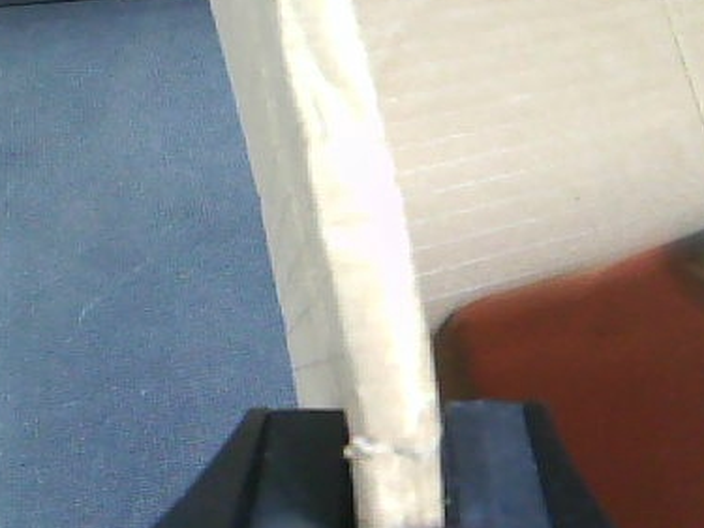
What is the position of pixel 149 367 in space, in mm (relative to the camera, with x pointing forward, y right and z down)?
(600, -129, 65)

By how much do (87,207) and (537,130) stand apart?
0.421 metres

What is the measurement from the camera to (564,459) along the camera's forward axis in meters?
0.095

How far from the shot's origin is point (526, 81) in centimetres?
29.7

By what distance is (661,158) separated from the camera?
0.301 meters

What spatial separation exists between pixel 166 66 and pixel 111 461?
0.270 m

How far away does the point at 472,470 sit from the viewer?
0.296 ft

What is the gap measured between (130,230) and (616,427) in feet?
1.551

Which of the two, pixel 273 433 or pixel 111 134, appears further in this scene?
pixel 111 134

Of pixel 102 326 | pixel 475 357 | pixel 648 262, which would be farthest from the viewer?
pixel 102 326

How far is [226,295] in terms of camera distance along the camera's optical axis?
604 mm

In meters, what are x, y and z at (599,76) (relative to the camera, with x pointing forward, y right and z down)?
(0.302, 0.082, -0.062)

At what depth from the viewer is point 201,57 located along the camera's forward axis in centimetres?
64.7

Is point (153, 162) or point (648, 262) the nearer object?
point (648, 262)

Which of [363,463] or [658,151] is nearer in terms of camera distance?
[363,463]

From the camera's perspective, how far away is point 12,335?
0.586m

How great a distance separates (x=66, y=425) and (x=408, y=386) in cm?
52.8

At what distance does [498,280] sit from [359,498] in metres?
0.200

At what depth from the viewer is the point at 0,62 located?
0.626 m

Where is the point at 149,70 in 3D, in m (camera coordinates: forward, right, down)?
(0.654, -0.144, -0.138)

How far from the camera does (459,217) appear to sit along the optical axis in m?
0.286

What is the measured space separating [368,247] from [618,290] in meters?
0.122

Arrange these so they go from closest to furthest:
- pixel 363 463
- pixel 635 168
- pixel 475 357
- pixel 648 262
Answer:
pixel 363 463 < pixel 648 262 < pixel 475 357 < pixel 635 168
